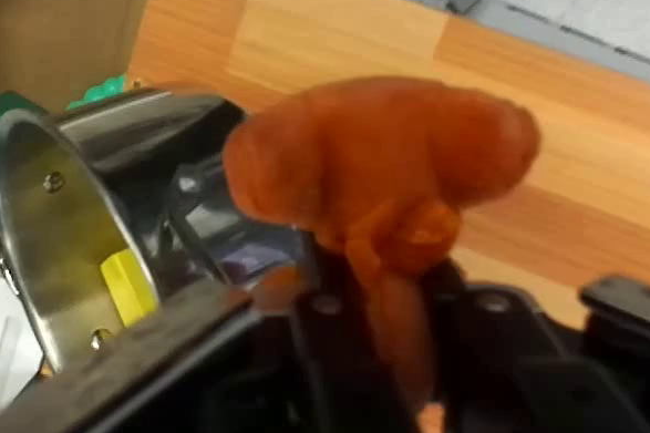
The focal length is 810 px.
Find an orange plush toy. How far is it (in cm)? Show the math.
Location: (381, 153)
Endpoints: (222, 153), (451, 251)
Apparent size = √((451 - 222)² + (251 - 153)²) = 249 px
True size ≈ 4.5 cm
Depth = focal length × true size / apparent size = 810 × 4.5 / 249 = 14.6 cm
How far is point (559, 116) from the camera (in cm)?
30.7
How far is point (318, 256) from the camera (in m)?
0.15
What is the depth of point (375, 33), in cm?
30.6
